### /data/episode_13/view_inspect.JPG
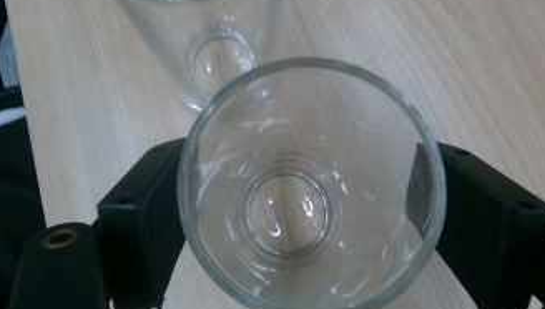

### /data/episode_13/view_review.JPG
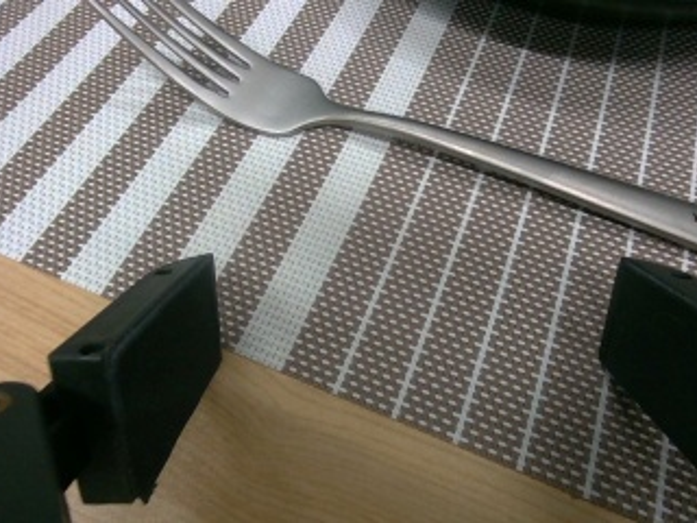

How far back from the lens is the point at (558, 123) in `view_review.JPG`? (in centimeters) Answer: About 12.7 centimetres from the camera.
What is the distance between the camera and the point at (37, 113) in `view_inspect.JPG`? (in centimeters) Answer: Roughly 20.1 centimetres from the viewpoint.
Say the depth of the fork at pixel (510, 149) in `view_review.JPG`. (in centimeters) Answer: Depth: 11.7 centimetres.
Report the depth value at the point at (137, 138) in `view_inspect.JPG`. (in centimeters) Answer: Close to 19.9 centimetres.
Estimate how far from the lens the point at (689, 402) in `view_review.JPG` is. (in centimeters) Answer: Around 6.8 centimetres.
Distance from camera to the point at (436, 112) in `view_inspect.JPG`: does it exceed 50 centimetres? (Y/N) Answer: N
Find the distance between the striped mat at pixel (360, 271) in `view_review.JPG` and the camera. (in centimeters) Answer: That's 10.9 centimetres.
